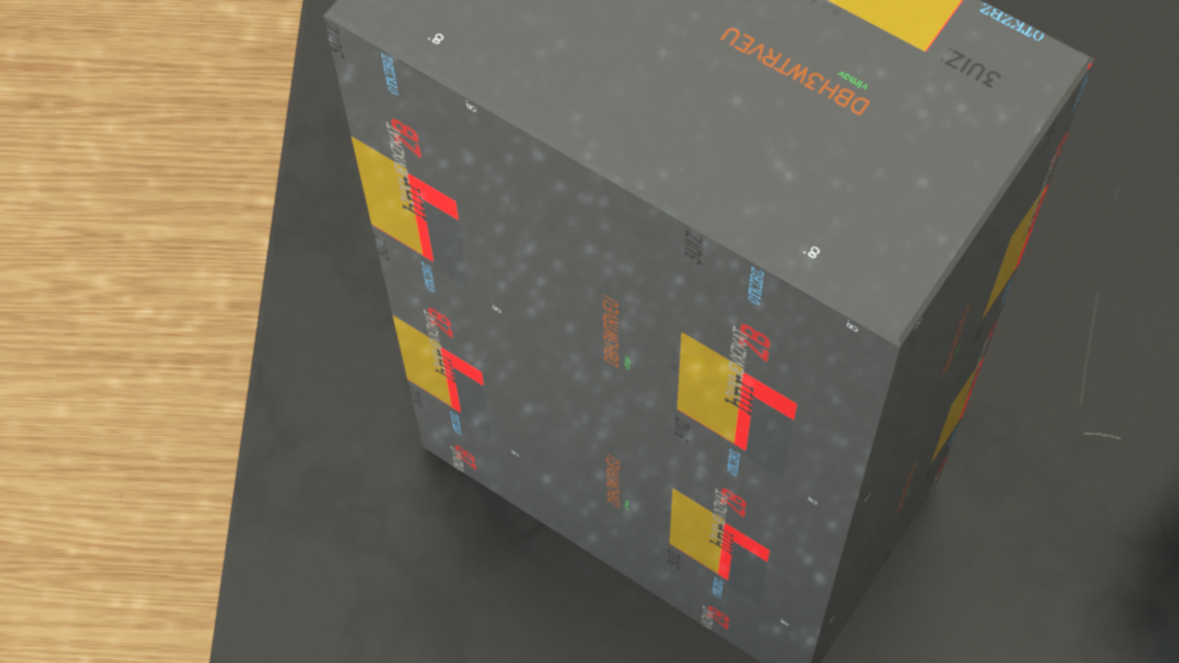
Operator: Is the box seen at (704, 267) further back in the scene than the point at (198, 561)? Return a boolean.
Robot: false
Operator: Camera distance of the point at (503, 409) in mm?
Robot: 409
Operator: Answer this for the image: the point at (17, 592) closer to the camera than the point at (677, 378)? Return a boolean.
Robot: false
Operator: what is distance of the point at (777, 25) to the camera
I need it in mm.
Robot: 308
Operator: How much distance lies between the box seen at (704, 267) and the point at (503, 409), point to point in mm?
Robot: 116
Operator: depth check: the point at (147, 559) beyond the point at (552, 57)? Return a boolean.
Robot: true
